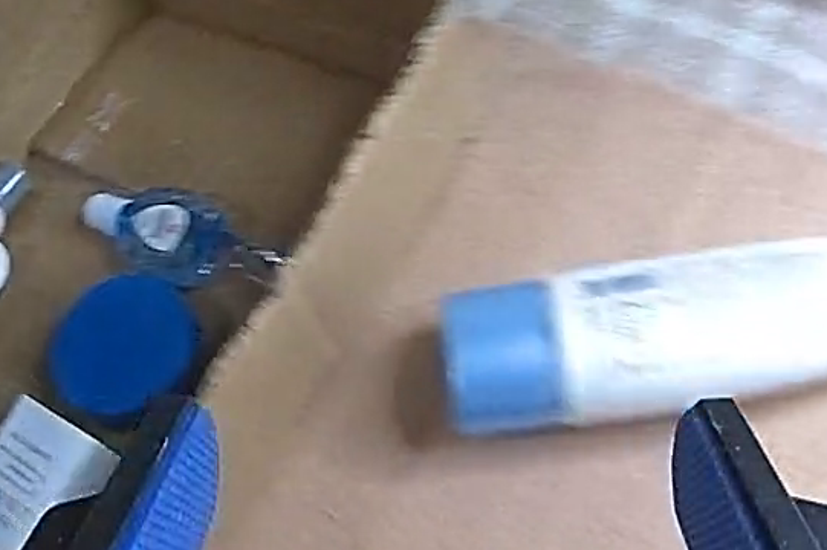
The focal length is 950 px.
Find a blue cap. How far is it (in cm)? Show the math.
Pixel: (500, 335)
Opposite edges: (492, 288), (513, 430)
Span in the image = √((513 - 492)² + (430 - 288)²) = 144 px
Actual span ≈ 4.0 cm
Depth = focal length × actual span / span in the image = 950 × 4.0 / 144 = 26.4 cm
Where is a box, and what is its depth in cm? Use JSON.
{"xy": [228, 58], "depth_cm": 35.9}
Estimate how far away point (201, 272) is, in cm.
29.4
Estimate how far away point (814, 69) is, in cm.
32.5
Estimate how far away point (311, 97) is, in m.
0.341
